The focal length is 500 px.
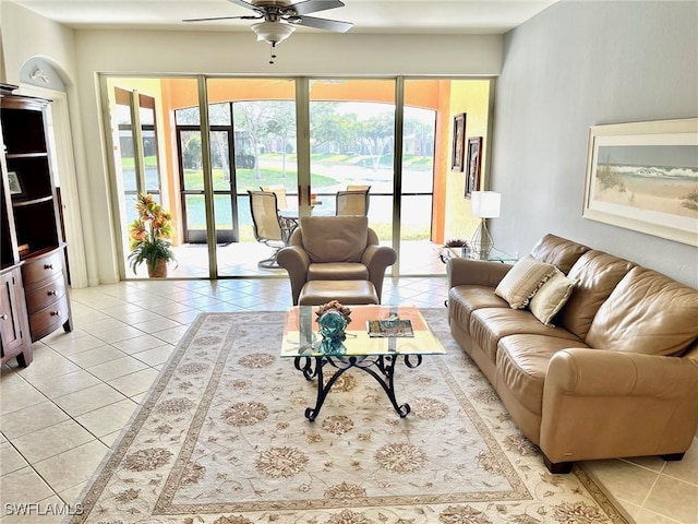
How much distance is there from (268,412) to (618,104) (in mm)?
3069

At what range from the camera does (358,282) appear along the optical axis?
4301 millimetres

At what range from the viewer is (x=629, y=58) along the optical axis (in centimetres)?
326

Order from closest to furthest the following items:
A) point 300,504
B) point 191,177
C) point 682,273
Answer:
point 300,504 → point 682,273 → point 191,177

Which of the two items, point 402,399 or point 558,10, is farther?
point 558,10

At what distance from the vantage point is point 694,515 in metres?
2.15

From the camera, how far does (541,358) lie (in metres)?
2.64

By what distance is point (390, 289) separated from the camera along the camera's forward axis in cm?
564

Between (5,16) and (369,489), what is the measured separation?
15.1 feet

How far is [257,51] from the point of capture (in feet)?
17.7

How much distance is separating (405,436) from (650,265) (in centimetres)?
184

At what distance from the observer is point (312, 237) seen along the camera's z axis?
4828 millimetres

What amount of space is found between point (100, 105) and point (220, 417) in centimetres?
424

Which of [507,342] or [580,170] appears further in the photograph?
[580,170]

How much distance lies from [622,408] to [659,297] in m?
0.65

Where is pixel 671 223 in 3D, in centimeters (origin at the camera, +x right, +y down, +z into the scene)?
(186, -22, 288)

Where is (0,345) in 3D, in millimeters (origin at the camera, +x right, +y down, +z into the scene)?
(-2300, 551, 3291)

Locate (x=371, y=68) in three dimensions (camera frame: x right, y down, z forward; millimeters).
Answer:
(248, -2149, 5535)

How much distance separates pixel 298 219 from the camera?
19.6ft

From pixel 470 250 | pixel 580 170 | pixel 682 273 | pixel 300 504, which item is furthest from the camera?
pixel 470 250

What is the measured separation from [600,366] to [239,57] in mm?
4764

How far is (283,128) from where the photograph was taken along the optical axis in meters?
5.81

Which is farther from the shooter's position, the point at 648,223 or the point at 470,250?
the point at 470,250
